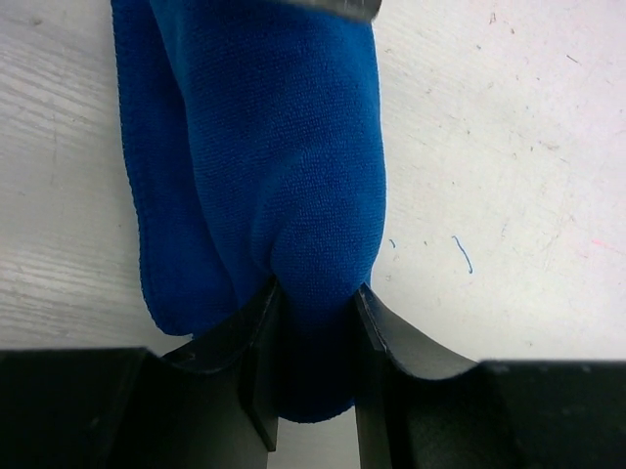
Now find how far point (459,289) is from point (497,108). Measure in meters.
around 0.105m

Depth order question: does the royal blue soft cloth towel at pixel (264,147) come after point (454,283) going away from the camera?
no

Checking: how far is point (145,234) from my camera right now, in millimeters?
around 154mm

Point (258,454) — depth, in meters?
around 0.080m

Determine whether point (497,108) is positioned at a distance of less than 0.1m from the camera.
no

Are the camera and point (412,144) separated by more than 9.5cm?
yes

